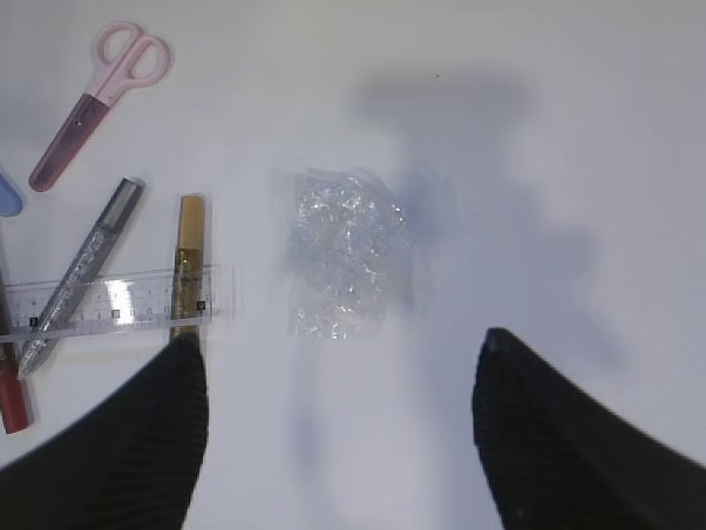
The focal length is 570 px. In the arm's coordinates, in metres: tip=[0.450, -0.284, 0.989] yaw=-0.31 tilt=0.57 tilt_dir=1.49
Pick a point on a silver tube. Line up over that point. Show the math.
Silver tube: pixel (83, 271)
Where the gripper would land: (383, 317)
Gap right in the picture ≈ -0.175 m
Gap up in the picture ≈ 0.029 m
Picture right, in the arm's axes = (cos(yaw), sin(yaw)) = (cos(-0.31), sin(-0.31)) = (0.952, -0.305)
Picture up, in the arm's axes = (-sin(yaw), cos(yaw)) = (0.305, 0.952)
Move = gap right · picture right + gap up · picture up = -0.175 · (0.952, -0.305) + 0.029 · (0.305, 0.952) = (-0.158, 0.081) m
Goal = tip + move = (0.450, -0.284) + (-0.158, 0.081) = (0.292, -0.203) m
Distance to move = √((-0.158)² + 0.081²) = 0.178 m
Lined up already (within 0.02 m)? 0.178 ≥ 0.02, so no
